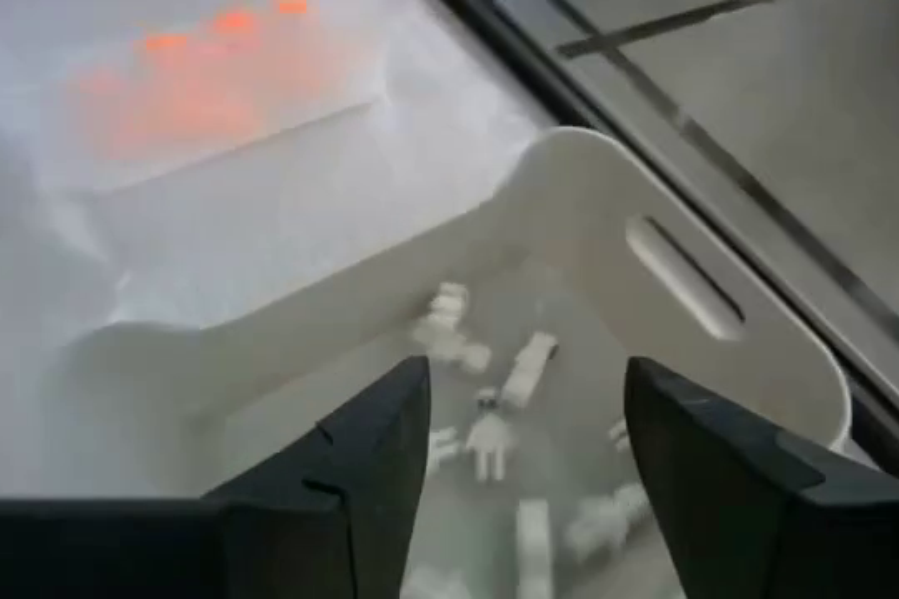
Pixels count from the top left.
- lateral correction for the small white figurine near (490, 440): 1.0 centimeters left
- Gripper-view vertical move to the small white figurine near (490, 440): Down
- fingertip plane to the small white figurine near (490, 440): 8.7 centimeters
